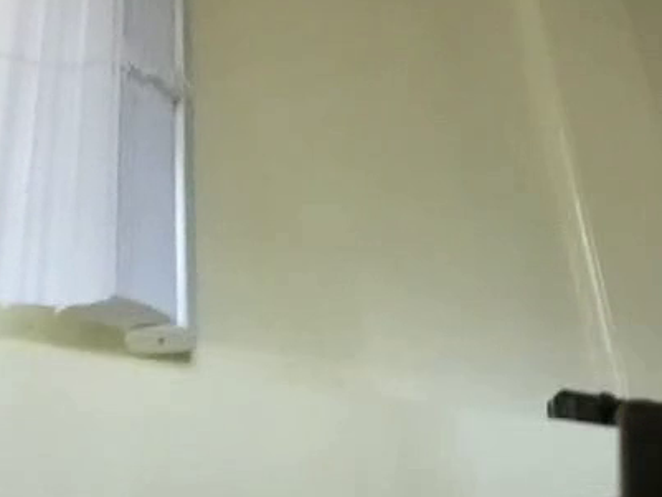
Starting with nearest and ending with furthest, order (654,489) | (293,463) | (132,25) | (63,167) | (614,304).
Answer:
(654,489) < (293,463) < (63,167) < (132,25) < (614,304)

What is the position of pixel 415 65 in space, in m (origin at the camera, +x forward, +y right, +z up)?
(0.891, 0.062, 0.131)

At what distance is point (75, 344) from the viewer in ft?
1.948

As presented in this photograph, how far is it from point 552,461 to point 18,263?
258 mm

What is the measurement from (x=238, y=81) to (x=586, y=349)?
0.908 ft

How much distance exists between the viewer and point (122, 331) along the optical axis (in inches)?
23.72

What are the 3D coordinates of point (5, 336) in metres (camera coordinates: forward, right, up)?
(0.578, -0.139, -0.040)

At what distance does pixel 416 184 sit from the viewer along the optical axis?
31.82 inches

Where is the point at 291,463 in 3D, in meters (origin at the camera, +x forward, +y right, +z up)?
(0.469, -0.014, -0.082)

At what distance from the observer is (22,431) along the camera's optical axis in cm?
44.0

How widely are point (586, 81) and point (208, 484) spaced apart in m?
0.619

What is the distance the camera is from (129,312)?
0.595 m

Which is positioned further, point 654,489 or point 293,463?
point 293,463

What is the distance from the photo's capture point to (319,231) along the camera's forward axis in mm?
743

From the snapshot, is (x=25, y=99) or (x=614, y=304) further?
(x=614, y=304)

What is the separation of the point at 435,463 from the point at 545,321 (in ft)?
0.978

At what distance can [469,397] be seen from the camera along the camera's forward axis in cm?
70.5

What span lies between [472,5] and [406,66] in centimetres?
12.3

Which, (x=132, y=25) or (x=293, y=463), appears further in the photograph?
(x=132, y=25)

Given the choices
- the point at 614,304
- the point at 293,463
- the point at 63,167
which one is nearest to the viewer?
the point at 293,463

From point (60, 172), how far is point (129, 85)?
7.2cm

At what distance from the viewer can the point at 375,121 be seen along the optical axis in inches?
32.70

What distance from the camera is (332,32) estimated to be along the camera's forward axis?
0.875m
